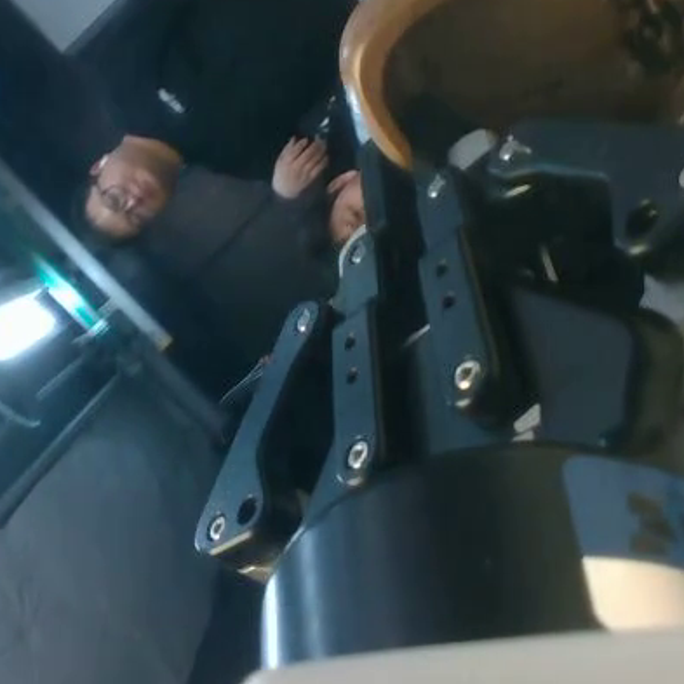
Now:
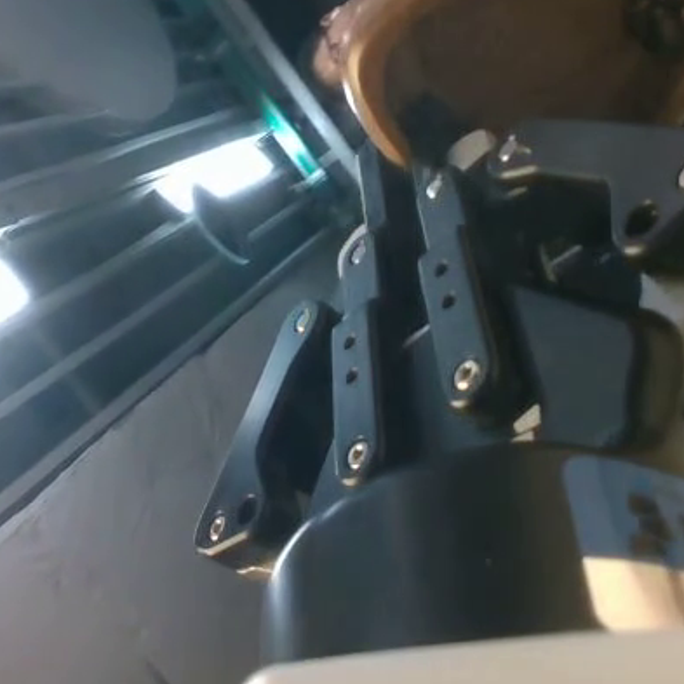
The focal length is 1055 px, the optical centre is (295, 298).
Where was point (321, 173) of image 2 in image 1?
[102, 323]
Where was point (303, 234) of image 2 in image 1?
[92, 387]
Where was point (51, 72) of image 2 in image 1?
out of view
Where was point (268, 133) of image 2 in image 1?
[43, 290]
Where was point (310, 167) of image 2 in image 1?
[91, 320]
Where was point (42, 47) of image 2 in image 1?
out of view
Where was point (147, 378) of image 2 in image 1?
out of view
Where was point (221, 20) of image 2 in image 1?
out of view
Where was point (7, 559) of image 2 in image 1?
out of view
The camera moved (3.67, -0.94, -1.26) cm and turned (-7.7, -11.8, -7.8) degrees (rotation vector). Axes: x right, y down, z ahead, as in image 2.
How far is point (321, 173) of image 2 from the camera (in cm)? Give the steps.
Same point in image 1: (102, 323)
Lens distortion: small
Without the rotation = (102, 323) rotated by (7.7, 11.8, 7.8) degrees = (329, 170)
Parallax in x = 329 - 321 = 8 px, too small to triangulate
Depth by eye ≈ 425.5 cm
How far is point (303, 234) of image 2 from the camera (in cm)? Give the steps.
Same point in image 1: (92, 387)
Lens distortion: small
Without the rotation = (92, 387) rotated by (7.7, 11.8, 7.8) degrees = (311, 231)
Parallax in x = 311 - 303 = 8 px, too small to triangulate
Depth by eye ≈ 405.9 cm
